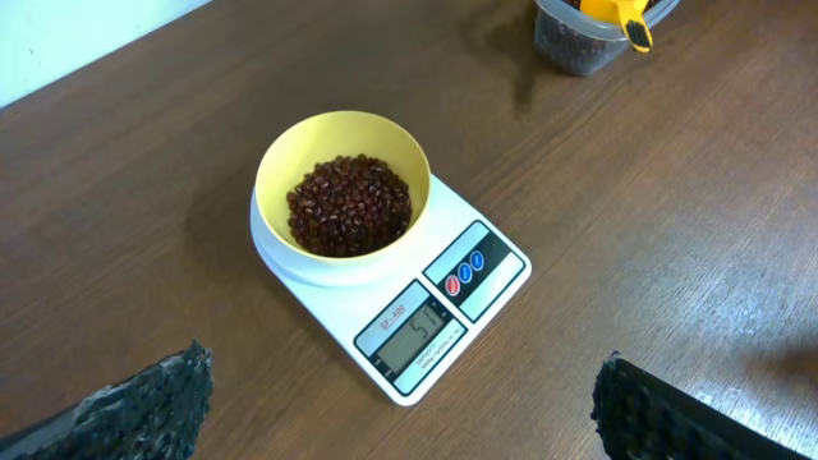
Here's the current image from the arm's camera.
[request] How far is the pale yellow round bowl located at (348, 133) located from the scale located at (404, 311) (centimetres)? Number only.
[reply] 14.3
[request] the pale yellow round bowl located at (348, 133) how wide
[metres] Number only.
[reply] 0.120
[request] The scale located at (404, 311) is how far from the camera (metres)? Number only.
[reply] 0.311
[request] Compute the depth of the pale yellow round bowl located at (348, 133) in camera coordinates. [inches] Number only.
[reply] 12.7
